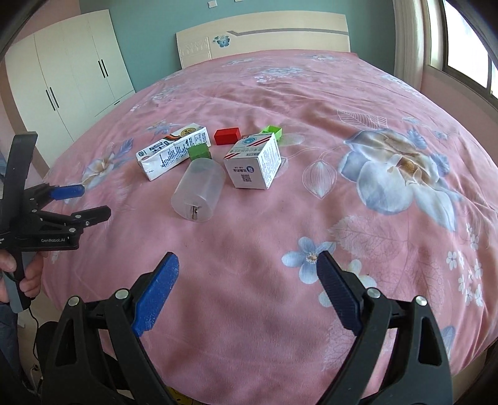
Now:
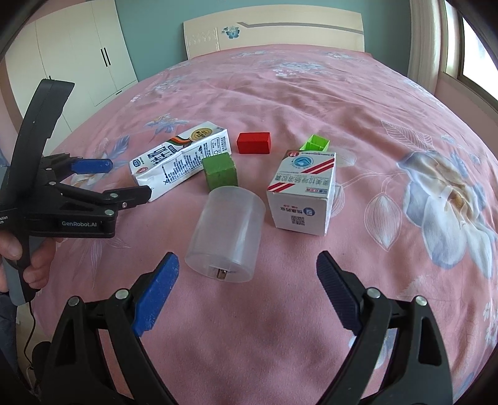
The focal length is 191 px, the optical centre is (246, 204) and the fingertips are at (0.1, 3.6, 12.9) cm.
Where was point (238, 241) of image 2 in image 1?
[202, 187]
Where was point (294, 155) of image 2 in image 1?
[245, 138]
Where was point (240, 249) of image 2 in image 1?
[203, 191]
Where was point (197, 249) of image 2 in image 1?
[177, 195]
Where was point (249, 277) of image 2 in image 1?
[210, 212]
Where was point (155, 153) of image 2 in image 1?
[154, 147]
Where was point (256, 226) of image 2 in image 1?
[217, 181]
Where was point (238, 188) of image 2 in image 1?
[205, 159]
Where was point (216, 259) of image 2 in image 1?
[188, 198]
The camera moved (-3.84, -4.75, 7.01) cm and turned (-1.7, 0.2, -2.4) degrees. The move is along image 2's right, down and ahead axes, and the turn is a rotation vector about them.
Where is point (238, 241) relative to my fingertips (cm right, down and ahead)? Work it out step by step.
Same point in image 1: (202, 187)
Lens distortion: small
Corrected for the turn = (202, 187) rotated by (1.7, -0.2, 2.4) degrees = (202, 179)
Parallax in y = 179 - 241 = -62 px
Pixels from centre = 179 - 204 = -25 px
Depth = (focal length * move down - pixels from centre * move ahead) / parallax = (191 * (-4.75) - (-25) * 7.01) / (-62) = (-907.25 - (-175.25)) / (-62) = -732 / (-62) = 11.8 cm
Right of the camera = (x - centre x) * depth / focal length = (238 - 246) * 11.8 / 191 = -0.5 cm
Down from the camera = (y - centre y) * depth / focal length = (241 - 204) * 11.8 / 191 = 2.3 cm
Offset = (right, down, depth) - fingertips = (-0.5, 2.3, 11.8) - (0.1, 3.6, 12.9) = (-0.6, -1.3, -1.1) cm
Would closing now pinch that exact spot? maybe
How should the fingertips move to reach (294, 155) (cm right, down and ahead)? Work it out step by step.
Same point in image 1: (245, 138)
Lens distortion: small
Corrected for the turn = (245, 138) rotated by (1.7, -0.2, 2.4) degrees = (247, 132)
Parallax in x = 247 - 294 = -47 px
Pixels from centre = 247 - 246 = 1 px
Depth = (focal length * move right - pixels from centre * move ahead) / parallax = (191 * (-3.84) - 1 * 7.01) / (-47) = (-733.44 - 7.01) / (-47) = -740.45 / (-47) = 15.8 cm
Right of the camera ≈ 4.1 cm
Down from the camera ≈ -4.1 cm
Offset = (right, down, depth) - fingertips = (4.1, -4.1, 15.8) - (0.1, 3.6, 12.9) = (4.0, -7.7, 2.9) cm
Would closing now pinch that exact spot? no
